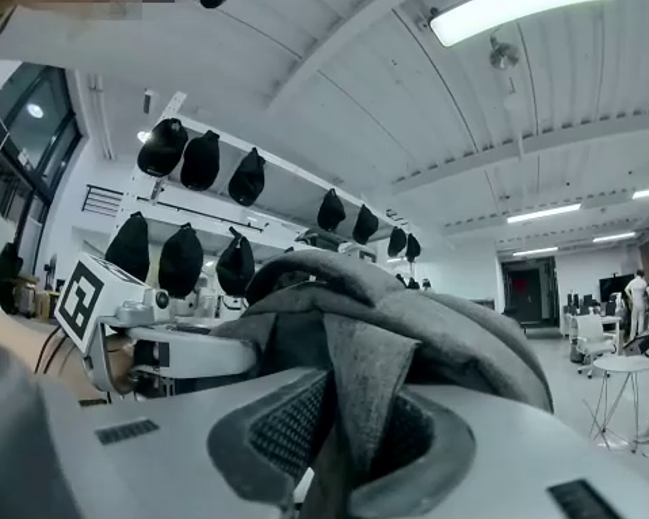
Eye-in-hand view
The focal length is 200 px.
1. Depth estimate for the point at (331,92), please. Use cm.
approximately 152.6 centimeters
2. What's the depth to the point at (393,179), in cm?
approximately 267.2 centimeters
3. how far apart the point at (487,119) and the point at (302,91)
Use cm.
approximately 178.2 centimeters
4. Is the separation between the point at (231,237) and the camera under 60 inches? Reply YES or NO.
YES
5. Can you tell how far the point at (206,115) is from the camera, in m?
approximately 1.709 meters
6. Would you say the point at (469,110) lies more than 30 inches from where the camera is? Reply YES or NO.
YES
